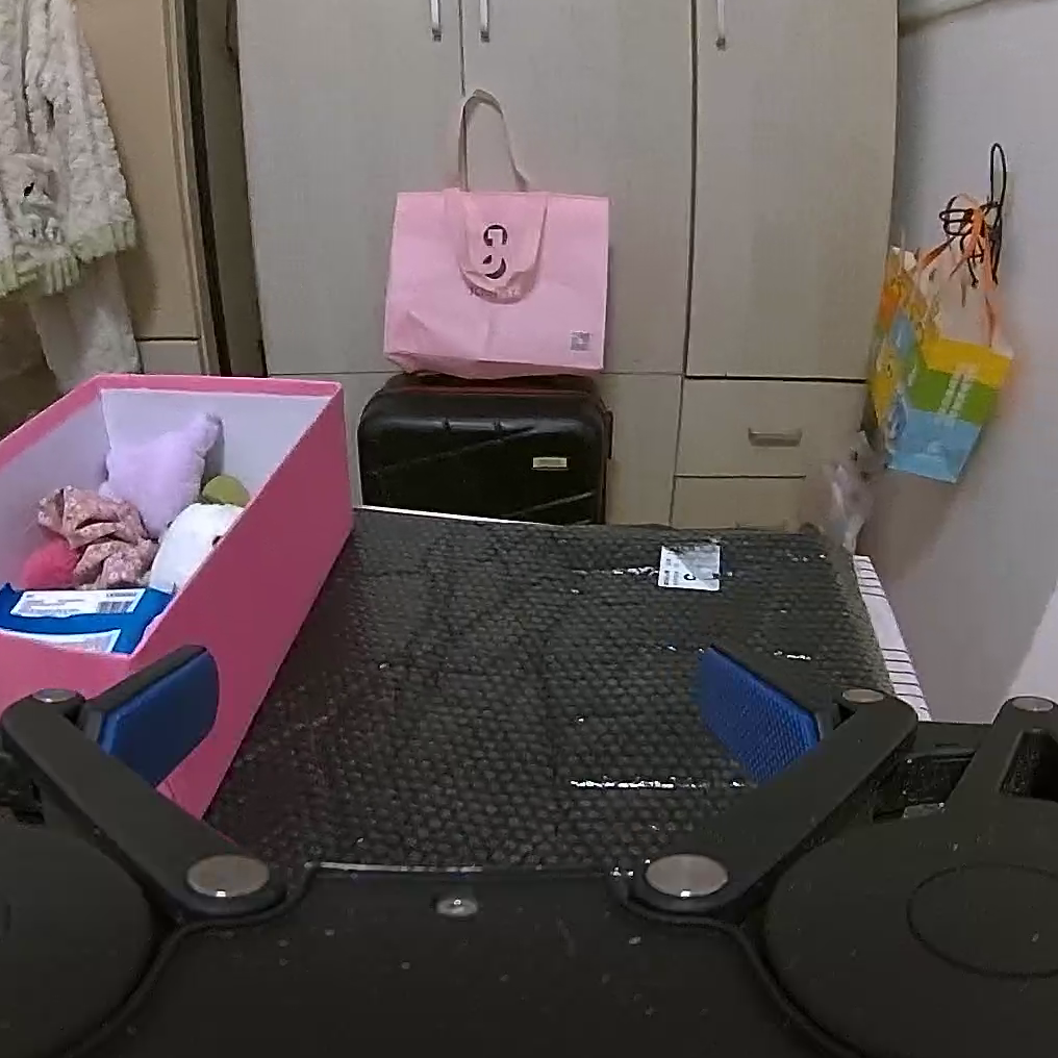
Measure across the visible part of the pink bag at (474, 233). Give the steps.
Physical span ≈ 30.8 cm
Edge pixels: (394, 229), (608, 241)
Apparent span = √((608 − 394)² + (241 − 229)²) = 214 px
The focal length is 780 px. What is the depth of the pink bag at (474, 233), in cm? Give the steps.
Depth = focal length × physical span ÷ apparent span = 780 × 30.8 ÷ 214 = 112.3 cm
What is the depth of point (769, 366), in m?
1.212
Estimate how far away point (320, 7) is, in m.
1.009
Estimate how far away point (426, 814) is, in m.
0.333
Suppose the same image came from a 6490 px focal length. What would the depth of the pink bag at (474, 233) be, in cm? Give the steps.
Depth = focal length × physical span ÷ apparent span = 6490 × 30.8 ÷ 214 = 934.1 cm
